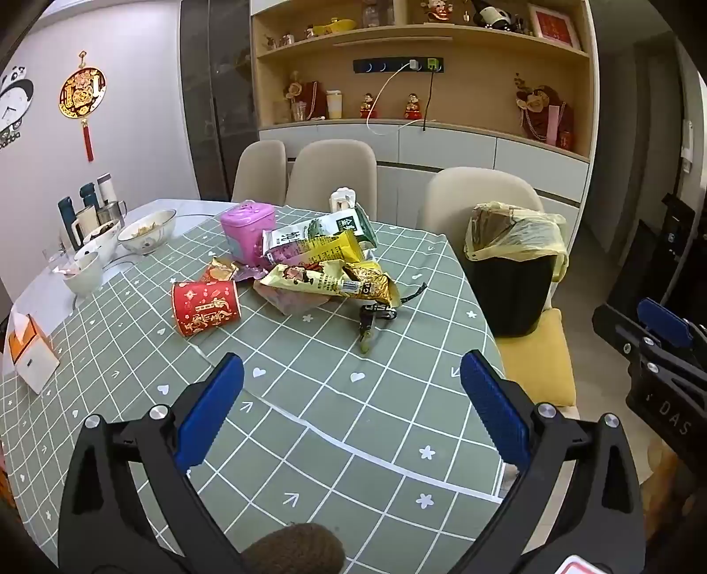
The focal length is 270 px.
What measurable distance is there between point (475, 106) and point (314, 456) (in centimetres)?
144.8

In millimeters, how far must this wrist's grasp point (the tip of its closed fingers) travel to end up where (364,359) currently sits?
169

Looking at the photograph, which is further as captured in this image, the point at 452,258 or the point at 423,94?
the point at 423,94

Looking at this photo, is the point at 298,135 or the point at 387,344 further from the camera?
the point at 298,135

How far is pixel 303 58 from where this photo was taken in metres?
1.211

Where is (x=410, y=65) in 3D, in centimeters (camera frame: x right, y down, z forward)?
(29.0, -105.5, 99.0)

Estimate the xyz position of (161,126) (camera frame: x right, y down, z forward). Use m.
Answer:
(-1.412, -1.164, 1.405)

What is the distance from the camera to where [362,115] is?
4.115 ft

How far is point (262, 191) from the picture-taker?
4.411 ft

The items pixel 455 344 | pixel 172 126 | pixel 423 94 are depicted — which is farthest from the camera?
pixel 172 126

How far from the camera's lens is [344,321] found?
0.341m

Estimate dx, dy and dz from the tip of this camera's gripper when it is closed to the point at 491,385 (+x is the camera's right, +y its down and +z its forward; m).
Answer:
(0.051, 0.003, -0.047)

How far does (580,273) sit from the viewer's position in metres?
1.661

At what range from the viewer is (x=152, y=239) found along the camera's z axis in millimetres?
508

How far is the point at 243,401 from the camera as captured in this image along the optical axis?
24.4 centimetres

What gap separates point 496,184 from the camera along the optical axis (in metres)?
0.584

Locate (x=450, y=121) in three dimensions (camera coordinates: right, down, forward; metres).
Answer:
(0.497, -0.802, 1.124)

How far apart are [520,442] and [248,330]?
0.327m

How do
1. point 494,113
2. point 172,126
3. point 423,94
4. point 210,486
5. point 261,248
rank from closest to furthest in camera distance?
1. point 210,486
2. point 261,248
3. point 494,113
4. point 423,94
5. point 172,126

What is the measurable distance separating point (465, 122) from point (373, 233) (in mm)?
1132

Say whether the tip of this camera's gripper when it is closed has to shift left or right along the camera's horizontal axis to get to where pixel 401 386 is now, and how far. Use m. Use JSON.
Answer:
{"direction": "right", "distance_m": 0.052}

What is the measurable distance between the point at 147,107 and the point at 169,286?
1.896 meters

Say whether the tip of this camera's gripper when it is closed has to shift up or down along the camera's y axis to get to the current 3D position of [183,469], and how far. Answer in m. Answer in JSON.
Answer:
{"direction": "down", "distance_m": 0.018}

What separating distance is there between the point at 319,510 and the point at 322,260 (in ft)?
0.903

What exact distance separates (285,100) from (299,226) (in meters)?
1.386

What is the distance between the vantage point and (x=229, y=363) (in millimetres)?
99
